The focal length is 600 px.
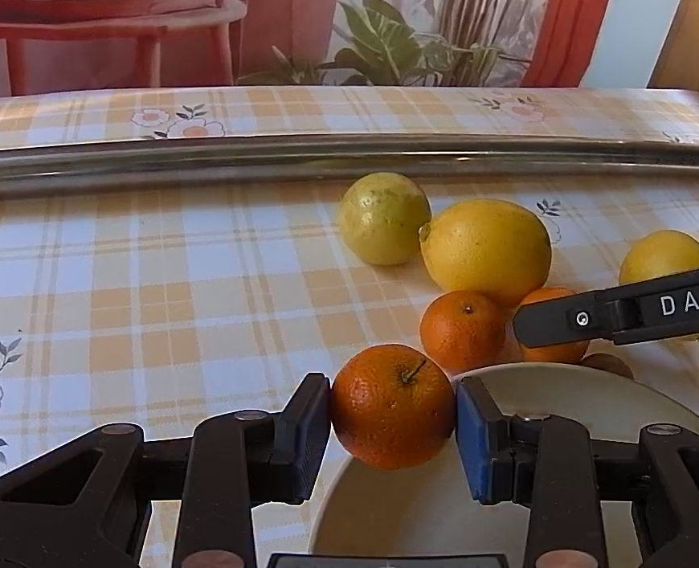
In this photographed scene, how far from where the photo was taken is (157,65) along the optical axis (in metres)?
0.694

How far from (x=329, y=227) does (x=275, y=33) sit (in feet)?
1.584

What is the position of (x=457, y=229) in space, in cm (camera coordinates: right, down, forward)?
(4.9, -2.5, 27.1)

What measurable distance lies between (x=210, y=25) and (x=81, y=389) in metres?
0.575

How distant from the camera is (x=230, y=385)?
0.811ft

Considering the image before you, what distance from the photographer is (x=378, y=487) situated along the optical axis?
0.662 ft

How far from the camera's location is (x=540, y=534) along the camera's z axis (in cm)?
6.8

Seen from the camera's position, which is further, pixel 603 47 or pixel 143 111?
pixel 603 47

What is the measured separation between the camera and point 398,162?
35.7 centimetres

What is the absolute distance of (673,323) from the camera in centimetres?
16.4

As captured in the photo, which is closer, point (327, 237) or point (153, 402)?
point (153, 402)

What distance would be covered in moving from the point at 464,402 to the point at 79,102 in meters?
0.383

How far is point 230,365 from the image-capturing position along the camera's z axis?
25.4 cm

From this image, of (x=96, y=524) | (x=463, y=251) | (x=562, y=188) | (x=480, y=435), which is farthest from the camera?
(x=562, y=188)

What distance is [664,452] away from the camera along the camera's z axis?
8.5 cm

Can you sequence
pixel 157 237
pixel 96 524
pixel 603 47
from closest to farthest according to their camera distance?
pixel 96 524
pixel 157 237
pixel 603 47

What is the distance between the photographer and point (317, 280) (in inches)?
11.75

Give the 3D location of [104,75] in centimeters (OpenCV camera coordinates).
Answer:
(-31.4, -25.8, 68.4)

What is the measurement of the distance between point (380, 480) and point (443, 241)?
118 millimetres

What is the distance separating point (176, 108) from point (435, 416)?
33.7 cm

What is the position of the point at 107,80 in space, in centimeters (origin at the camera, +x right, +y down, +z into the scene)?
(-31.1, -25.2, 69.0)

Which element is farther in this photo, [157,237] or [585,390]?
[157,237]

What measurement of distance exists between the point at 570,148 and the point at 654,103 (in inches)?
10.21
